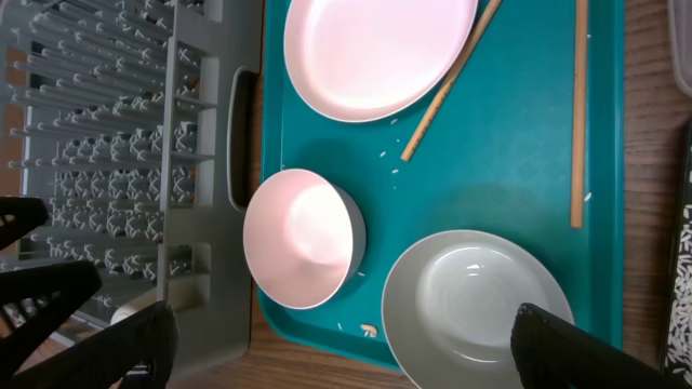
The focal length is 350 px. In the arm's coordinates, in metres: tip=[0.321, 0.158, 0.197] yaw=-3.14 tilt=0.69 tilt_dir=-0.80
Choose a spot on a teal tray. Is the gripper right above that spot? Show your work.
Teal tray: pixel (481, 182)
Where the gripper would land: (472, 250)
Offset right in the image ≈ 0.005 m
Offset up in the image ≈ 0.052 m
Image right, in the arm's axes = (cos(yaw), sin(yaw)) = (cos(-3.14), sin(-3.14)) = (-1.000, -0.002)
Image up, in the arm's axes = (-sin(yaw), cos(yaw)) = (0.002, -1.000)
Move = offset right · image right + offset up · image up = 0.005 · (-1.000, -0.002) + 0.052 · (0.002, -1.000) = (-0.005, -0.052) m
New position = tip + move = (0.321, 0.158) + (-0.005, -0.052) = (0.316, 0.106) m
Length of the move = √((-0.005)² + (-0.052)²) = 0.052 m
Lined up (within 0.02 m)? 0.052 ≥ 0.02, so no
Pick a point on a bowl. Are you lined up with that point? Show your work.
Bowl: pixel (304, 228)
Where the gripper would land: (472, 250)
Offset right in the image ≈ -0.162 m
Offset up in the image ≈ 0.010 m
Image right, in the arm's axes = (cos(yaw), sin(yaw)) = (cos(-3.14), sin(-3.14)) = (-1.000, -0.002)
Image up, in the arm's axes = (-sin(yaw), cos(yaw)) = (0.002, -1.000)
Move = offset right · image right + offset up · image up = -0.162 · (-1.000, -0.002) + 0.010 · (0.002, -1.000) = (0.162, -0.010) m
New position = tip + move = (0.321, 0.158) + (0.162, -0.010) = (0.483, 0.148) m
Length of the move = √(0.162² + (-0.010)²) = 0.162 m
Lined up (within 0.02 m)? 0.162 ≥ 0.02, so no
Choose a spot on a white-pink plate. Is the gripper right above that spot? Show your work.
White-pink plate: pixel (371, 49)
Where the gripper would land: (472, 250)
Offset right in the image ≈ -0.089 m
Offset up in the image ≈ 0.176 m
Image right, in the arm's axes = (cos(yaw), sin(yaw)) = (cos(-3.14), sin(-3.14)) = (-1.000, -0.002)
Image up, in the arm's axes = (-sin(yaw), cos(yaw)) = (0.002, -1.000)
Move = offset right · image right + offset up · image up = -0.089 · (-1.000, -0.002) + 0.176 · (0.002, -1.000) = (0.089, -0.176) m
New position = tip + move = (0.321, 0.158) + (0.089, -0.176) = (0.410, -0.018) m
Length of the move = √(0.089² + (-0.176)²) = 0.197 m
Lined up (within 0.02 m)? 0.197 ≥ 0.02, so no
